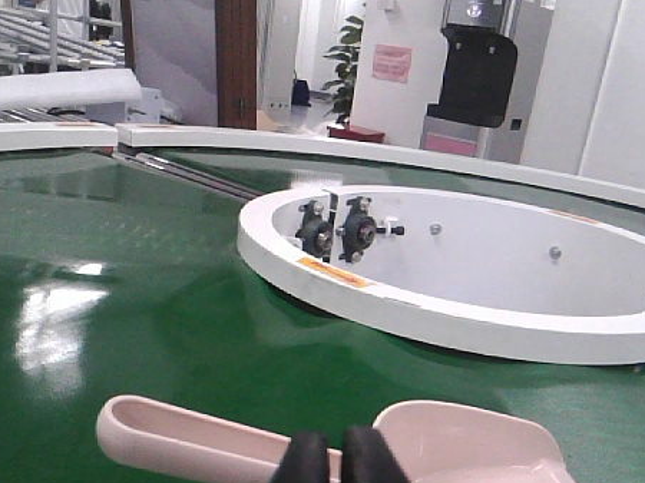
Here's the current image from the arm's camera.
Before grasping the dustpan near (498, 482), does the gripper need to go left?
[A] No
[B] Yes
[A]
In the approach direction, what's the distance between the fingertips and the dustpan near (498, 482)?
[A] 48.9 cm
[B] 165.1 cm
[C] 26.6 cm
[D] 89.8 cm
[C]
